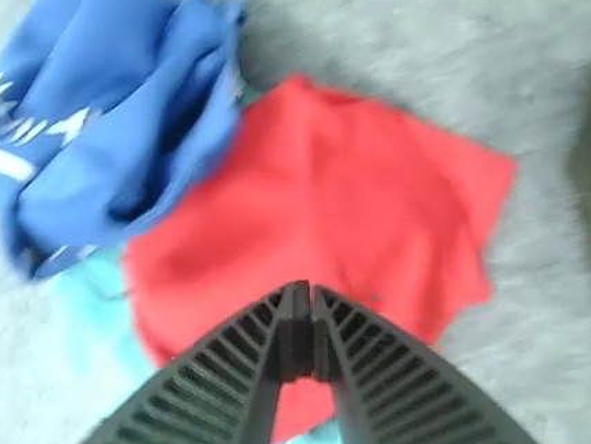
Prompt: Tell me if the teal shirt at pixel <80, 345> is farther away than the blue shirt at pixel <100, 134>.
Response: Yes.

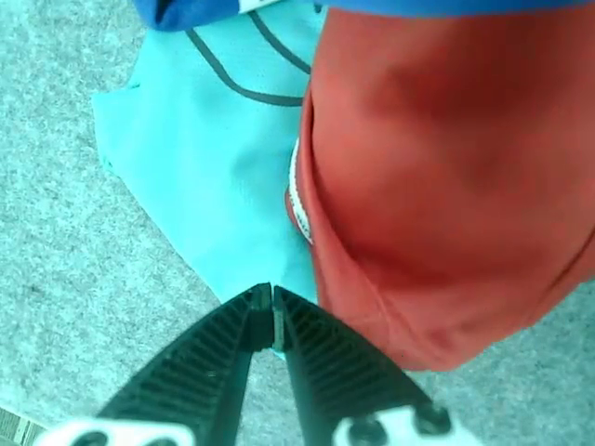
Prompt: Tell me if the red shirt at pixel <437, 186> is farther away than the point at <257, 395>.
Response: No.

